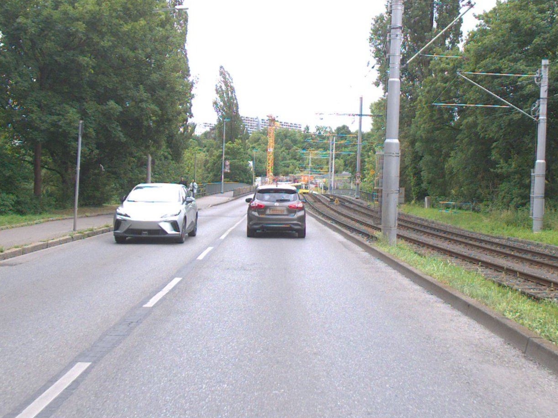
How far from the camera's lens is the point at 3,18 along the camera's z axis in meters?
27.5

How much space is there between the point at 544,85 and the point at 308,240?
16.0m

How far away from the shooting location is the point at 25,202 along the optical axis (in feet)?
96.7

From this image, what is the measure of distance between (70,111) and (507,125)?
67.8 ft

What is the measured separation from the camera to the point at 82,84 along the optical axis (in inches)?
1149

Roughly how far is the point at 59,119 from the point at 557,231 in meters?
19.4

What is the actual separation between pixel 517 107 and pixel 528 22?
4.44m

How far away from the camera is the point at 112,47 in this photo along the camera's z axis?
2899 centimetres

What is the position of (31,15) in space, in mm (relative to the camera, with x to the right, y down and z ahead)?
(-9569, -7143, 28543)

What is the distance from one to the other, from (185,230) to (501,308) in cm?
1206

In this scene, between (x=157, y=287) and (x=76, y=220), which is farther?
(x=76, y=220)

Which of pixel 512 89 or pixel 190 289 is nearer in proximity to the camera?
pixel 190 289

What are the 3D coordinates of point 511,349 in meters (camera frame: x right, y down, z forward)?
(2.22, 1.28, 7.07)

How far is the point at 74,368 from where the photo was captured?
6.17 m

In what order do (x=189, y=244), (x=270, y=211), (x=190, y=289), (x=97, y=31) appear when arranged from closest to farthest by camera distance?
(x=190, y=289) < (x=189, y=244) < (x=270, y=211) < (x=97, y=31)

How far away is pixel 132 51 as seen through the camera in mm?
29580

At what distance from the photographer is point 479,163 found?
53.9 meters

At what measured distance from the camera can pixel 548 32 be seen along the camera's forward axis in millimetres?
35942

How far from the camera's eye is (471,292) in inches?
393

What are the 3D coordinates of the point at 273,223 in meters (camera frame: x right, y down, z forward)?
(-0.15, 0.38, 20.96)

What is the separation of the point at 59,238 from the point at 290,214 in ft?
20.9

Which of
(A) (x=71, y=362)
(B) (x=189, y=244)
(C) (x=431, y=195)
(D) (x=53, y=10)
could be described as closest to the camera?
(A) (x=71, y=362)

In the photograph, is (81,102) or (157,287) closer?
(157,287)
